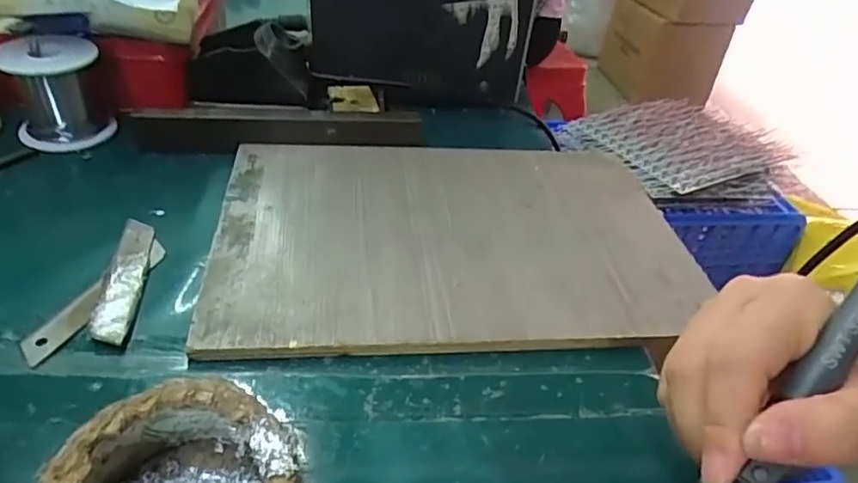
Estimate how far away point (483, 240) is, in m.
0.371
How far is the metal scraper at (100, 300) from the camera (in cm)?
32.0
